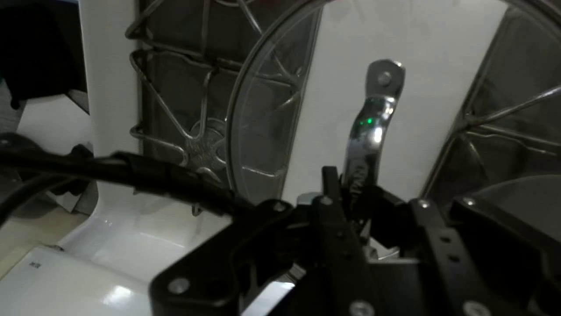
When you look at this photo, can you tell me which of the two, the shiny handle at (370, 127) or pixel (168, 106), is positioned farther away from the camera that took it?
Pixel (168, 106).

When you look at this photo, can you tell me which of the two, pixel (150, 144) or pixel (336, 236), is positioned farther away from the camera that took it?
Pixel (150, 144).

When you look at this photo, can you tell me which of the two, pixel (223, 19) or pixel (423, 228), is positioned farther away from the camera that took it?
Pixel (223, 19).

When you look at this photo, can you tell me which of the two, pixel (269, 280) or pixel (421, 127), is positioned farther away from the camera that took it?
Pixel (421, 127).

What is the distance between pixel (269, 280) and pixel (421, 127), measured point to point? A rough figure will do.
Approx. 30 centimetres.

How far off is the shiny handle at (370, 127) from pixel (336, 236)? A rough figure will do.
Approx. 7 centimetres.

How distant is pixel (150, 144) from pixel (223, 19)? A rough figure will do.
Approx. 21 centimetres.

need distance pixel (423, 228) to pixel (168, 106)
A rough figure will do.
Approx. 39 centimetres.

